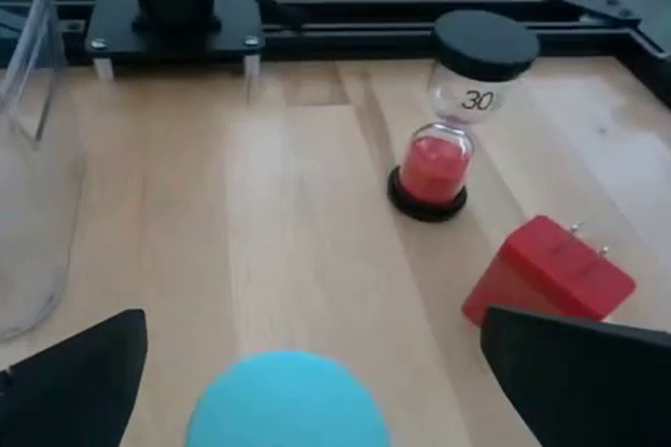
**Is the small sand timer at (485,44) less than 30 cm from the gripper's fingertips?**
yes

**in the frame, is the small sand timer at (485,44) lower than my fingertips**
No.

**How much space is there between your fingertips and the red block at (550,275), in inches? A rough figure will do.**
About 5 in.

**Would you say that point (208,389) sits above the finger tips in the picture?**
No.

